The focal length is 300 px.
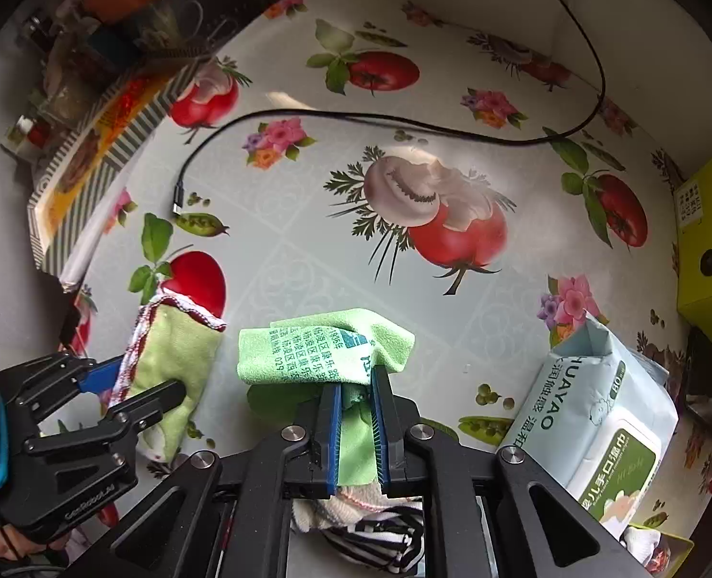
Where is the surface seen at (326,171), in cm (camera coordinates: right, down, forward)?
(-2.0, -8.2, 19.4)

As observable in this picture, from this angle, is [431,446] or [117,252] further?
[117,252]

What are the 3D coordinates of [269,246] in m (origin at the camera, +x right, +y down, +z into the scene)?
(-0.056, -0.028, 0.184)

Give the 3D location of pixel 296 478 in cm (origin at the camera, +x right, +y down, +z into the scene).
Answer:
(-1.5, 4.7, 6.2)

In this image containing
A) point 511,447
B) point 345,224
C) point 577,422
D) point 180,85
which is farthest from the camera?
point 180,85

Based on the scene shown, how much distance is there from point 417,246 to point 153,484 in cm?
26.8

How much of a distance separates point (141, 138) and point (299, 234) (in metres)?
0.259

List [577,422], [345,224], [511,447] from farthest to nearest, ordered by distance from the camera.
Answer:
[345,224], [577,422], [511,447]

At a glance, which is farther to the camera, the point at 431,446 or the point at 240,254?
the point at 240,254

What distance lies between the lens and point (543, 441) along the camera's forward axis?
102 mm

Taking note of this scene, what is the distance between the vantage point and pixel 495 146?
18.8 cm

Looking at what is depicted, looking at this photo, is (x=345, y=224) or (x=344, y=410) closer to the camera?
(x=344, y=410)

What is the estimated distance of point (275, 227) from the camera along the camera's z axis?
0.187 meters

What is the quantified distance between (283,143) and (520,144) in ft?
0.611

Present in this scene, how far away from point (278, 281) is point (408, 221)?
89 millimetres

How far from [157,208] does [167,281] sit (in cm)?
7.2

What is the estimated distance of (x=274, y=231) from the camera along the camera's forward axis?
7.35 inches

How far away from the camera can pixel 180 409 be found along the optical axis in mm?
146

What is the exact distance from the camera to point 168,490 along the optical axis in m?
0.048

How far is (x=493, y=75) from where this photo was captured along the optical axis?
20.8 centimetres

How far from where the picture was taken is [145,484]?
0.153 meters

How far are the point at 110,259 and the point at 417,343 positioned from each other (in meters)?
0.271

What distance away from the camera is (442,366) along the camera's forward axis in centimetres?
15.6
